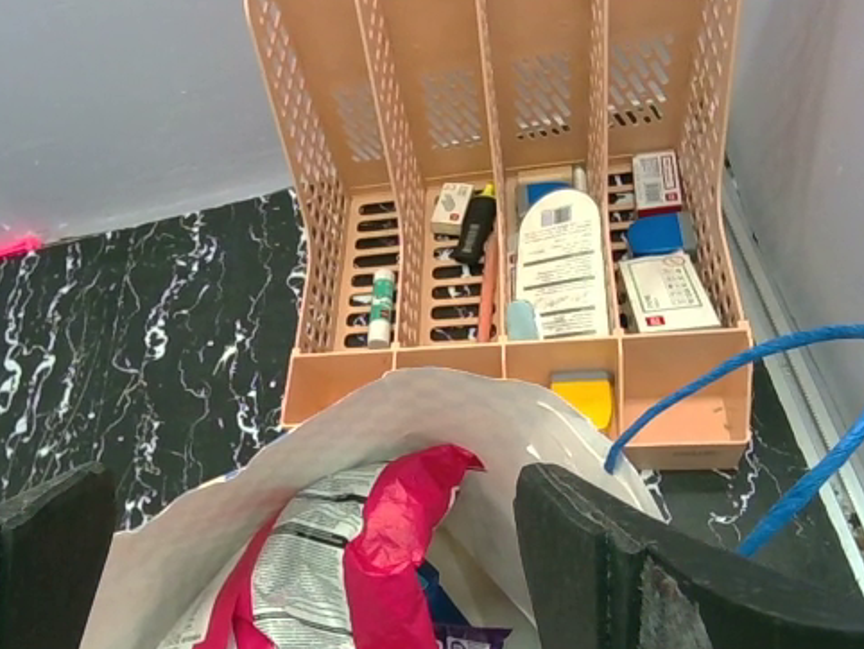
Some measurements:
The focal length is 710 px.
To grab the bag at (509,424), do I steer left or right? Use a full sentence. To bring the tool in line with the bag at (509,424), nudge it right.
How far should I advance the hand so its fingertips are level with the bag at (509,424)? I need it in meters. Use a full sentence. Counting only the direction the gripper points, the bag at (509,424) is ahead of the jaw tips by 0.114 meters.
